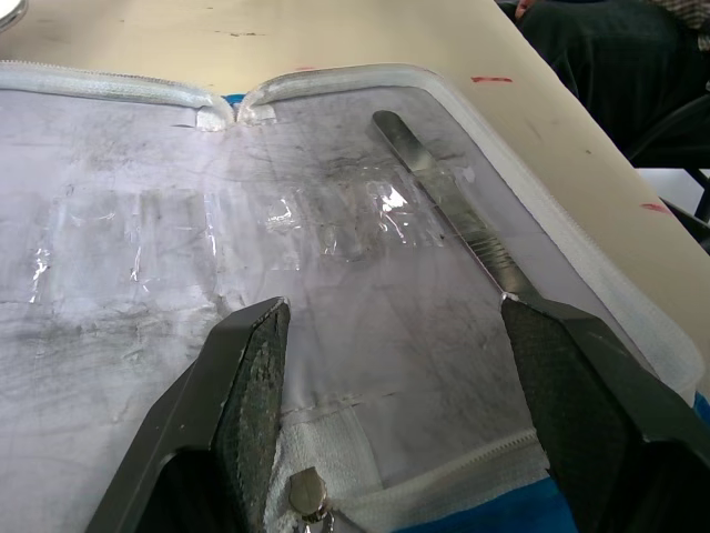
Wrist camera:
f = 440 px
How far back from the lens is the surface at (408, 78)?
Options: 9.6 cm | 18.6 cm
18.6 cm
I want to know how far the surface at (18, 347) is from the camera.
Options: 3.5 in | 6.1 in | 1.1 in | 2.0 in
3.5 in
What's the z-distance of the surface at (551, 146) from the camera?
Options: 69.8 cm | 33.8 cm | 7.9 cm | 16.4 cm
16.4 cm
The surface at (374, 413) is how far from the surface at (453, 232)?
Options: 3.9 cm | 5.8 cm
5.8 cm
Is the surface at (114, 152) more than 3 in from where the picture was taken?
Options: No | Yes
Yes
